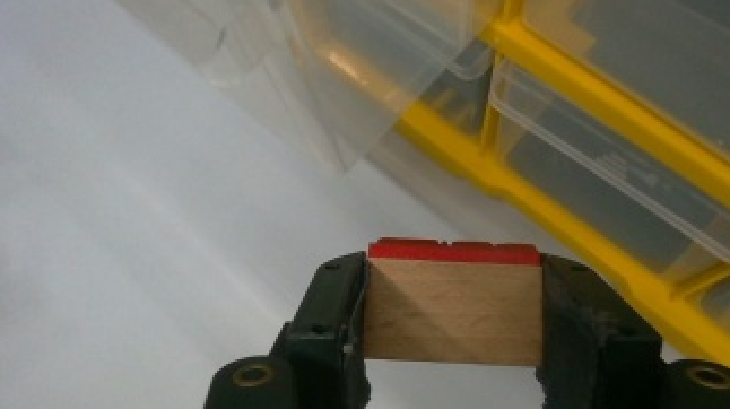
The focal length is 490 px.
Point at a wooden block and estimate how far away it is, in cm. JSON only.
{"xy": [453, 297], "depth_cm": 8.6}
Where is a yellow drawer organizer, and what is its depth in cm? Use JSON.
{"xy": [690, 306], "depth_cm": 23.6}
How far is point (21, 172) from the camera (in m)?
0.315
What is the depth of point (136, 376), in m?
0.272
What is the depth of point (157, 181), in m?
0.307
